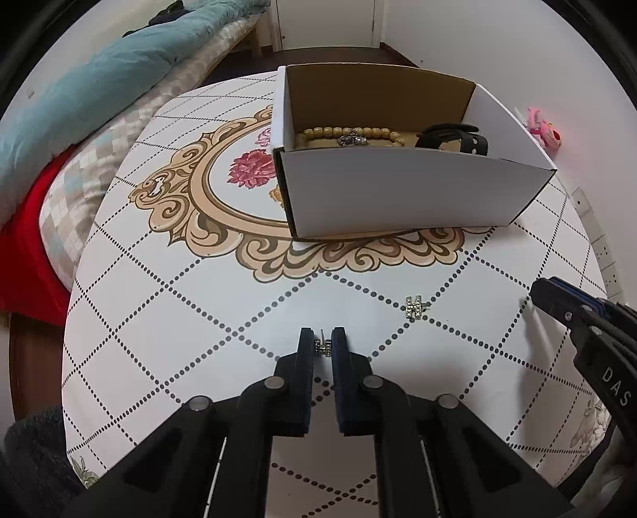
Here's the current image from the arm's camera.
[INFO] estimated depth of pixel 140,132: 265 mm.
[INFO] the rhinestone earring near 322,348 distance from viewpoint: 127 mm.
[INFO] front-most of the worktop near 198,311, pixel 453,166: Pixel 453,166.
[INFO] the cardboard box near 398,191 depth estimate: 118 mm.
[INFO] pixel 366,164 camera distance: 100 mm.
